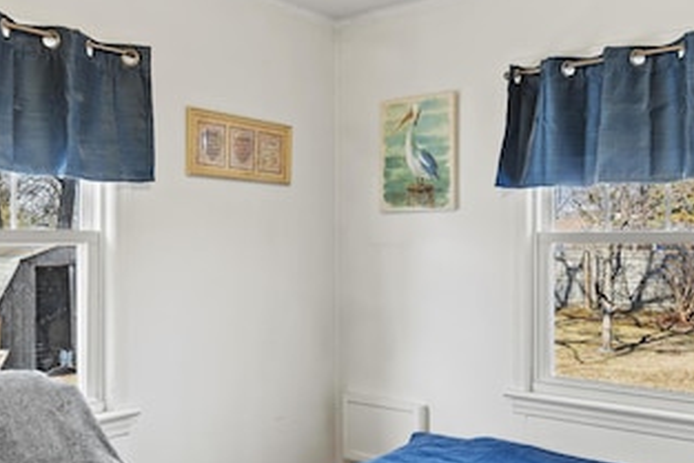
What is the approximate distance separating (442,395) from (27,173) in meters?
1.89

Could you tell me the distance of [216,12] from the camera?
3.20 m

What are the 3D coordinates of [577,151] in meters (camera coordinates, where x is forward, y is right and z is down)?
(2.83, 0.90, -0.31)

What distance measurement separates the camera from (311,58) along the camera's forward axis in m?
3.62

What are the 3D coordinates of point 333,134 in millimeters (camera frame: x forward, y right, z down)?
(3715, -56, -478)

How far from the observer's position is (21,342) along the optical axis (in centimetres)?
267

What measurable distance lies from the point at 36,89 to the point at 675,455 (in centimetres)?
260

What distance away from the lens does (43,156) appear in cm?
258

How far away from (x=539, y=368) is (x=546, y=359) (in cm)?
5

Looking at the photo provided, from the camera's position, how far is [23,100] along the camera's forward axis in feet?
8.33

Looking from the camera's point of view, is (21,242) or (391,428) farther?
(391,428)

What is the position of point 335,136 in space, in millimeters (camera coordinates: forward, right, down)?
(3720, -45, -467)

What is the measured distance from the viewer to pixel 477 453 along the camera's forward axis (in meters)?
2.85

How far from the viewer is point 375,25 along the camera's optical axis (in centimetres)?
360

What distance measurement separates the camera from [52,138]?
2.61 metres

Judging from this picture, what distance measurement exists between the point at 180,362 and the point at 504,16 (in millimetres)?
1966

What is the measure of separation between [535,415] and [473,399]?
0.30 meters

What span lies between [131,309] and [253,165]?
0.84m

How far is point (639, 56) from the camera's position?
2.67 meters

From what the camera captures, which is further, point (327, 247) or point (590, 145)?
point (327, 247)

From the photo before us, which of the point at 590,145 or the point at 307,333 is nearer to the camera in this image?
the point at 590,145
